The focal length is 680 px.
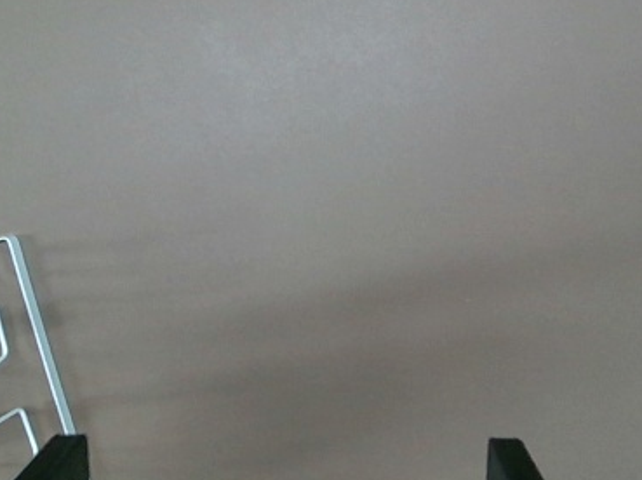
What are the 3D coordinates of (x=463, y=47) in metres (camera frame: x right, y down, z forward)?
(0.114, -0.154, 0.529)

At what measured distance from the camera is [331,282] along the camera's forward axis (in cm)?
55.7

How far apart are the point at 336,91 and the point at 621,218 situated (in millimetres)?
255

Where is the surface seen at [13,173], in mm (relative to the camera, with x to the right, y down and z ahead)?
(-252, -55, 551)

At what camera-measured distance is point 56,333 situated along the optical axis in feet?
1.866

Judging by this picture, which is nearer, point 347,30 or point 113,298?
point 347,30

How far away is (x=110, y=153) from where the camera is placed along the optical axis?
0.547 m

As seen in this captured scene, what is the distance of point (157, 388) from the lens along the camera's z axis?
0.573 m

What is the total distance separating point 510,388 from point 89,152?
39.7cm

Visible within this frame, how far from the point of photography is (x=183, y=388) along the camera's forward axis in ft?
1.879

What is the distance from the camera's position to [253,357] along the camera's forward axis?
567 millimetres

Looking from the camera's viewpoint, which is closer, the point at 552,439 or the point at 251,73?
the point at 251,73

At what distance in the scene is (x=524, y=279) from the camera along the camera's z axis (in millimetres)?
553

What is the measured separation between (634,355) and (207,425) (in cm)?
35.9

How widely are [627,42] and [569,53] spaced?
0.047m

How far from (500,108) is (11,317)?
437 millimetres

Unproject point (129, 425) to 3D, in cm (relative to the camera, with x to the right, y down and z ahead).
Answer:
(-16.0, 15.4, 57.8)

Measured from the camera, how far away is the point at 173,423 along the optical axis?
57.7cm

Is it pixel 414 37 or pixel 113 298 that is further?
pixel 113 298

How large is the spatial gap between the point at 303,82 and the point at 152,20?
131 mm

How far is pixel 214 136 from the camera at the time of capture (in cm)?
54.3
